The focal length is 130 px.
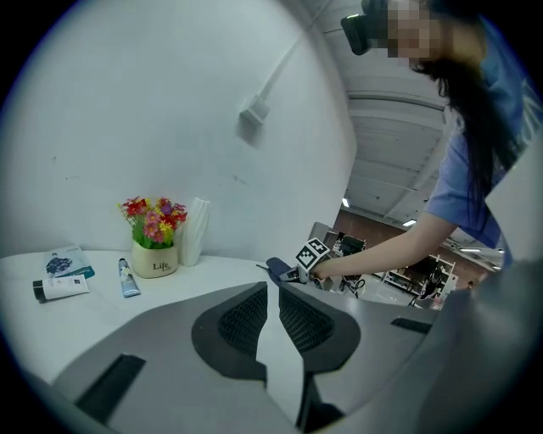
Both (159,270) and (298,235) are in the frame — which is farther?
(298,235)

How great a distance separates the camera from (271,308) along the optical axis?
1.042 feet

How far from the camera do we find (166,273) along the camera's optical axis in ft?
0.869

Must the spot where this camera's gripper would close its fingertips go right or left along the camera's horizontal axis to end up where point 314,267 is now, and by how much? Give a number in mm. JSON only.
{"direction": "right", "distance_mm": 116}

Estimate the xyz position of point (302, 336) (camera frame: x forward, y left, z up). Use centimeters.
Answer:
(7.1, -2.1, -8.4)

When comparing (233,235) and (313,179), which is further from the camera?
(313,179)

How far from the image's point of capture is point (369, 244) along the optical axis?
167.21 inches

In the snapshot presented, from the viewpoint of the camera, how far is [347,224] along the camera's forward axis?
4802 mm

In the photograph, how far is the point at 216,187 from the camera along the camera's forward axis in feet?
1.373

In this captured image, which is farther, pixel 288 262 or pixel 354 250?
pixel 354 250

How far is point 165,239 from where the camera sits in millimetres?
243

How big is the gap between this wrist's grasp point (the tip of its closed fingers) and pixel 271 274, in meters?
0.406

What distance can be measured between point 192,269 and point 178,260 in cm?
4.9

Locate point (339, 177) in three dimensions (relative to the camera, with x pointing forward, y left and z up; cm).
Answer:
(141.9, -82.1, 51.4)

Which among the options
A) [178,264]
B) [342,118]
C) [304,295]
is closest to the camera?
[304,295]

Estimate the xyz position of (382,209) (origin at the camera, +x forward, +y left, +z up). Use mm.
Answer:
(3820, -3982, 358)

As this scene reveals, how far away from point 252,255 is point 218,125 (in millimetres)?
606

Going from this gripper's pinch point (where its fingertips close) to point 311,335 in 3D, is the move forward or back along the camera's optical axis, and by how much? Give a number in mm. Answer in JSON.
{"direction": "back", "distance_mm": 47}

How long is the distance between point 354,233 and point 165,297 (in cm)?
564.8

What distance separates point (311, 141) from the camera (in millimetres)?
752

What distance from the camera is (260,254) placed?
736mm

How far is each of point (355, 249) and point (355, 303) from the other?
3.035 meters

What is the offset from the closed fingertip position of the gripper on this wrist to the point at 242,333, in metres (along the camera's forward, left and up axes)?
(-0.041, 0.029, -0.025)

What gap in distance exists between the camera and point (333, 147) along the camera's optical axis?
1.028 meters

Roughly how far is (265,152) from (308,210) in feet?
2.107

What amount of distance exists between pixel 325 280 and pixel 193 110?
2.127 feet

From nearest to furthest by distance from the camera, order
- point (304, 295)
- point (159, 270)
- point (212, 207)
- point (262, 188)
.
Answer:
point (304, 295), point (159, 270), point (212, 207), point (262, 188)
